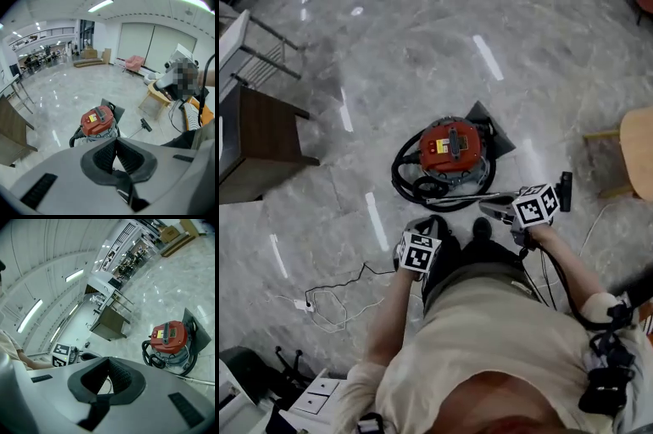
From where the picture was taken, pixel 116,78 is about seven feet away.
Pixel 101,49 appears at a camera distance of twelve feet.
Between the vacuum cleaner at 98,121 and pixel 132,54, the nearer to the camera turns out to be the vacuum cleaner at 98,121.
